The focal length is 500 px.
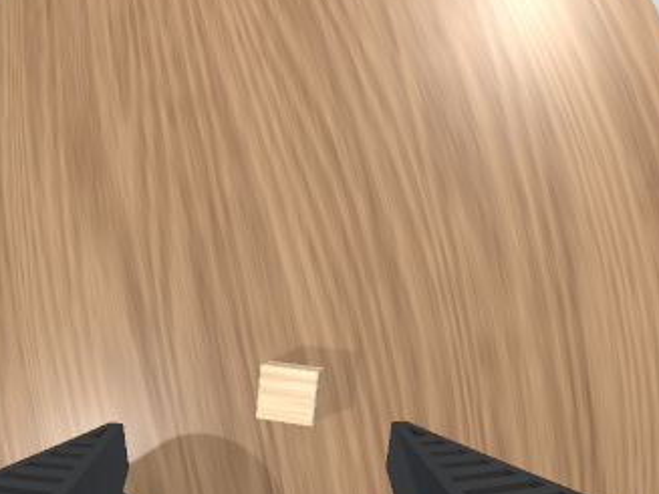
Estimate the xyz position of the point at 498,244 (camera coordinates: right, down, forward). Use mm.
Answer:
(86, -2, 243)

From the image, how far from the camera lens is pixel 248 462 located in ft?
0.82

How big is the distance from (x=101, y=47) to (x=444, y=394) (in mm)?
304

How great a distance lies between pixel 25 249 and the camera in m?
0.29

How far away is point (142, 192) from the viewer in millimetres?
278

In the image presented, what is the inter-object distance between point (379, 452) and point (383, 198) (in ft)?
0.43

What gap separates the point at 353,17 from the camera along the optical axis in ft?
0.88

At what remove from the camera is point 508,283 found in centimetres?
24.0

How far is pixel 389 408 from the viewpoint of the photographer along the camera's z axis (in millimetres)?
242

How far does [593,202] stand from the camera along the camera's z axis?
0.24 meters

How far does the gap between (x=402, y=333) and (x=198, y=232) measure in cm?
12.3

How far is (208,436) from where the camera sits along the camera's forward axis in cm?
25.5

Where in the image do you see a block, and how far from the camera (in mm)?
[289,394], 233 mm

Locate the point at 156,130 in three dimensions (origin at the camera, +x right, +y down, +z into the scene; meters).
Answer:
(-0.102, -0.072, 0.281)
